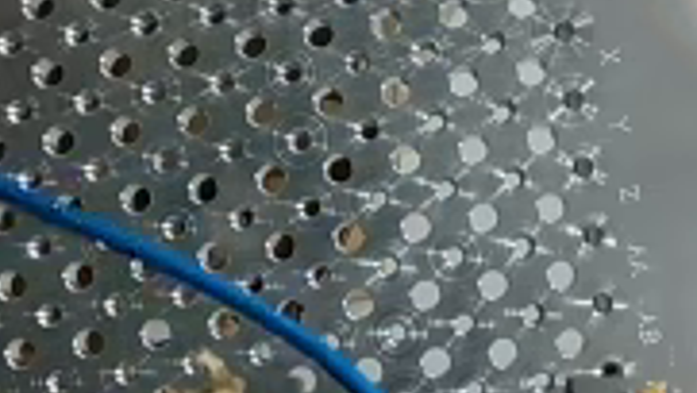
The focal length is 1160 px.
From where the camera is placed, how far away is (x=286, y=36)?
34.3 cm

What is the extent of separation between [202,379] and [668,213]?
14.4 cm

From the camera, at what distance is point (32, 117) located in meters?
0.348

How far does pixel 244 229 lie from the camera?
1.116ft

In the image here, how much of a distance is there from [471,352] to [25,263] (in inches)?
5.24

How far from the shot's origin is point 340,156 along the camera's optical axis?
341 millimetres

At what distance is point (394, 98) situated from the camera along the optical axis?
34.2cm

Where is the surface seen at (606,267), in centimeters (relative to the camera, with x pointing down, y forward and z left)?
(2.1, 33.1, -7.5)

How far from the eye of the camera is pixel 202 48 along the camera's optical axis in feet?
1.132

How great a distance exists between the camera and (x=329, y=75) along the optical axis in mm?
341

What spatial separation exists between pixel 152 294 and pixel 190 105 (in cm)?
5.6

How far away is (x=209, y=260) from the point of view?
1.127 ft

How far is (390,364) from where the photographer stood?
33.4 cm

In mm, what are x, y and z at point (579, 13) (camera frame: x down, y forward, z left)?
(-53, 337, -67)

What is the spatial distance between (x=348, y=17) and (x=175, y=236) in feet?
0.268

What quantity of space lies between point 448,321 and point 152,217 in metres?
0.092

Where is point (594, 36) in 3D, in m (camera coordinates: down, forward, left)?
(-0.046, 0.336, -0.071)

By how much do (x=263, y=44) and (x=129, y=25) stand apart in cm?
3.9
